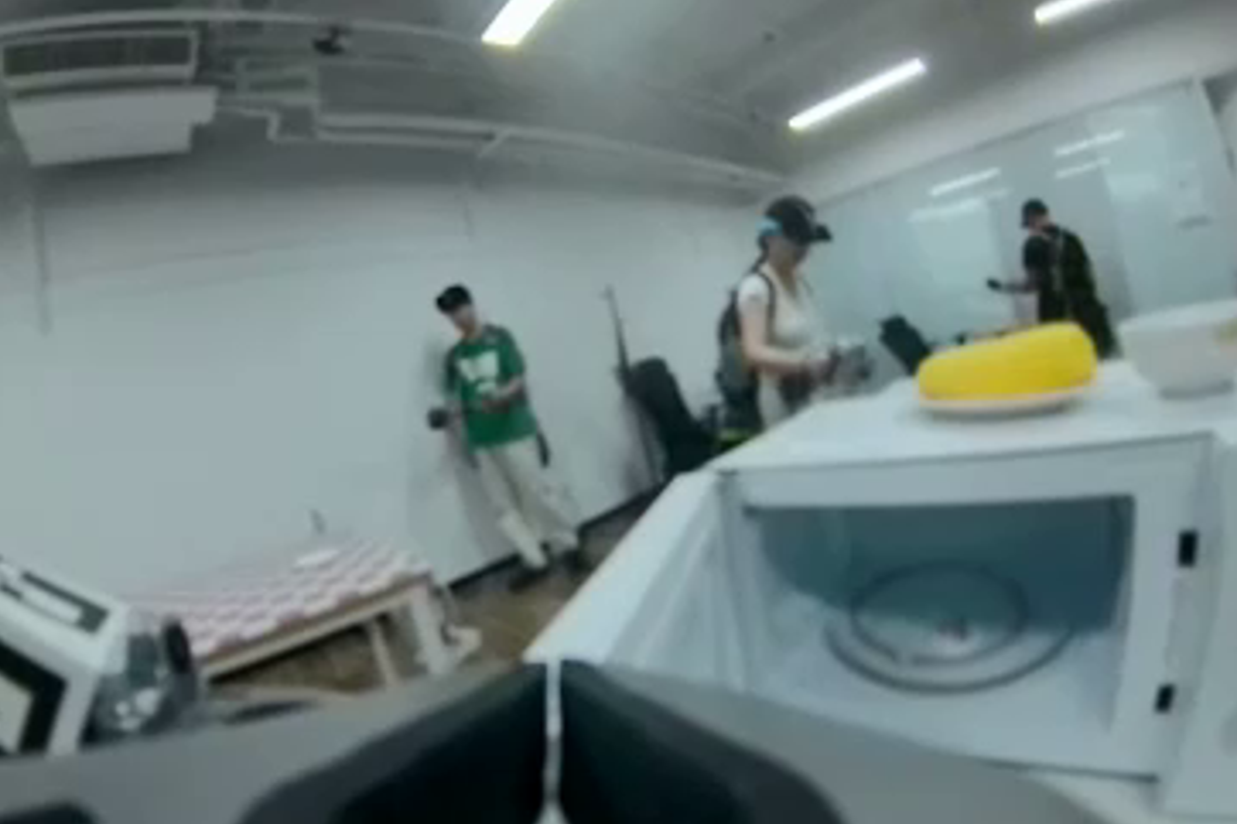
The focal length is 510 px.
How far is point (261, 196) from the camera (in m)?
2.71
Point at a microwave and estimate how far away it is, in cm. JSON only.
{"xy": [903, 569], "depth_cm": 51.0}
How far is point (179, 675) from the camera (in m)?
0.15
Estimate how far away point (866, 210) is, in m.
4.62
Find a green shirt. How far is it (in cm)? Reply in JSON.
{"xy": [480, 364], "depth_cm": 286.2}
